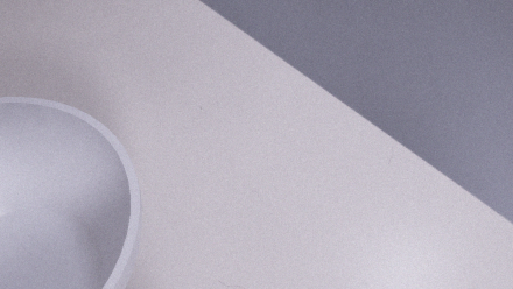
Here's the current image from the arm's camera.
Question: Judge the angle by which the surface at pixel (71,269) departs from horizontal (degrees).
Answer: 0°

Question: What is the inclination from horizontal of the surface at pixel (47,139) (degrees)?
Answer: 67°

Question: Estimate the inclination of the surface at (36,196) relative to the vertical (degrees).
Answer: 43°

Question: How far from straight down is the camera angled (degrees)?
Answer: 37°

